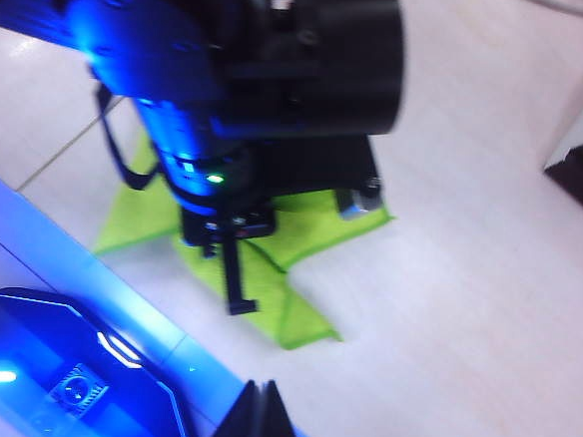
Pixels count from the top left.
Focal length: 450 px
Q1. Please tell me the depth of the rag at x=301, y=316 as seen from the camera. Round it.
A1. 36 cm.

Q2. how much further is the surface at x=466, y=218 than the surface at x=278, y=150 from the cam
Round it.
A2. 15 cm.

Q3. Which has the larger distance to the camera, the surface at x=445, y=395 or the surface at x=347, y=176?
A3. The surface at x=445, y=395.

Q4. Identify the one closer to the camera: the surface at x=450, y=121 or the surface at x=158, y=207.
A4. The surface at x=158, y=207.

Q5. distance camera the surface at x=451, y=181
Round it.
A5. 41 cm.

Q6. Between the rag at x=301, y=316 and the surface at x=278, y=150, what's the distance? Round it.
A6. 16 cm.

